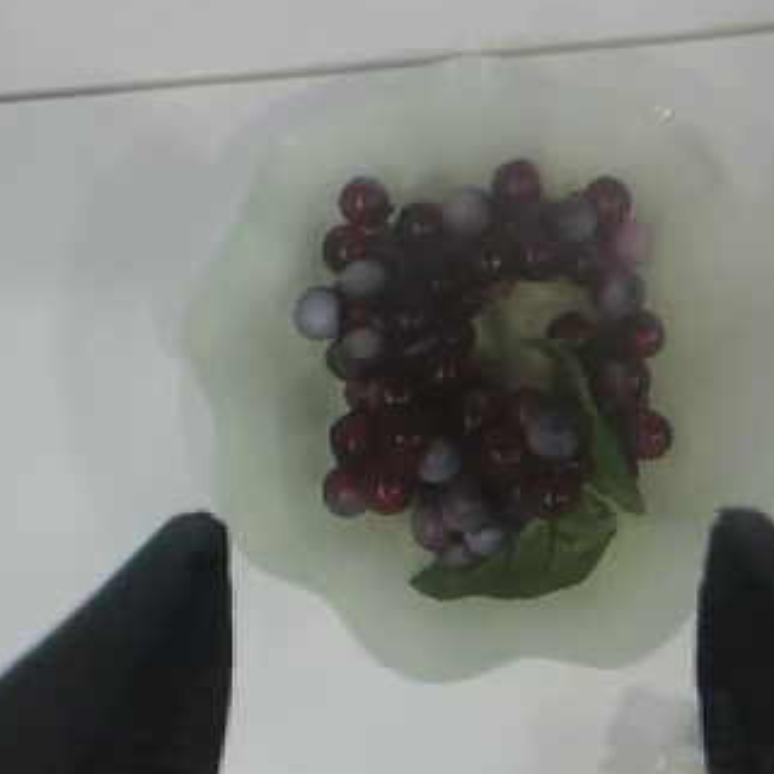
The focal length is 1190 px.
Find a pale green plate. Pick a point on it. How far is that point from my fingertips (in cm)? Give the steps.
Where the fingertips would meet: pixel (466, 593), depth ≈ 12.0 cm
Pale green plate: pixel (434, 126), depth ≈ 45.1 cm
Ahead = object depth - fingertip depth = 45.1 - 12.0 = 33.1 cm
Right of the fingertips ≈ -0.6 cm
Down from the fingertips ≈ -9.0 cm
Total distance = sqrt(ahead^2 + right^2 + down^2) = sqrt(33.1^2 + (-0.6)^2 + (-9.0)^2) = 34.3 cm
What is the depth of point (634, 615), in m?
0.437
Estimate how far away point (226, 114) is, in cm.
49.8
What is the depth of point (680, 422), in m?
0.443
